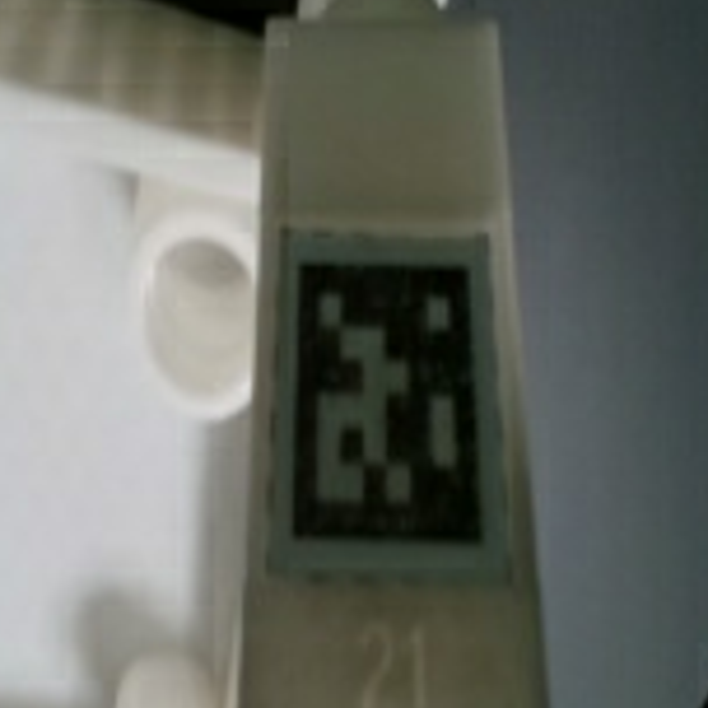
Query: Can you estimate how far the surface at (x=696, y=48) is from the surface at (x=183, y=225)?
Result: 125 millimetres
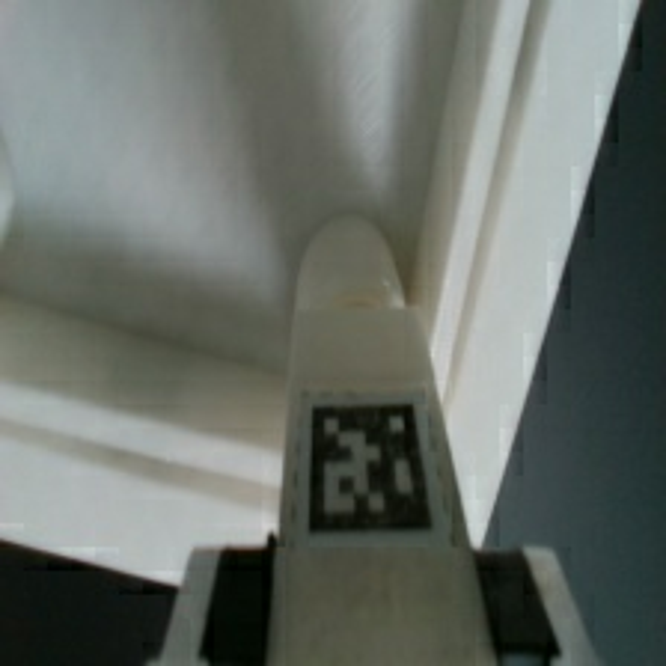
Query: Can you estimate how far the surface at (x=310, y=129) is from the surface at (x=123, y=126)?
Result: 52 millimetres
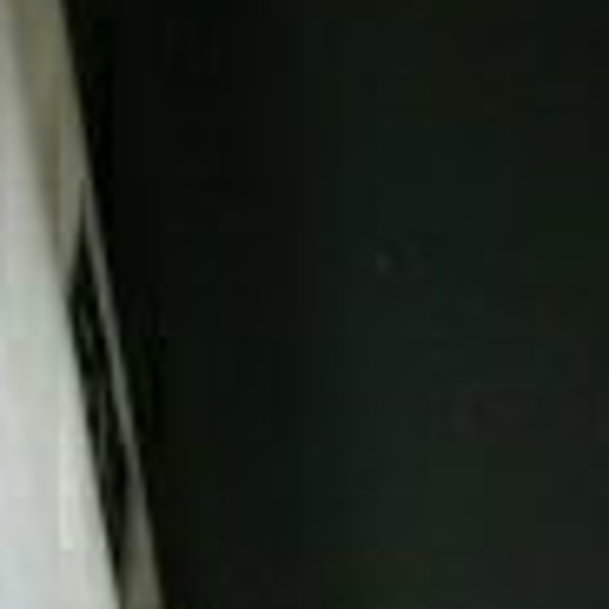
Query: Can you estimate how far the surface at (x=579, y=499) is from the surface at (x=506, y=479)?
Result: 10 millimetres
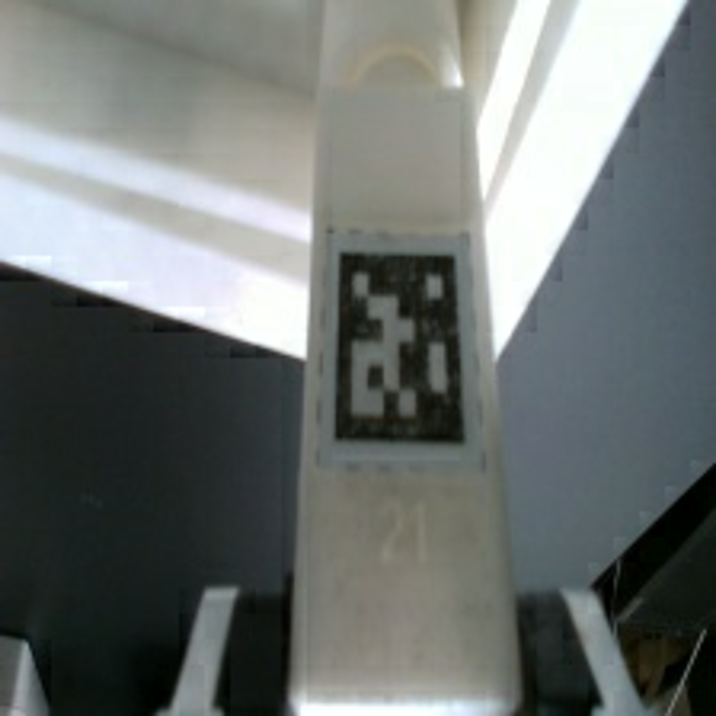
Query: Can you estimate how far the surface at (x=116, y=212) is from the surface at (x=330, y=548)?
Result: 88 millimetres
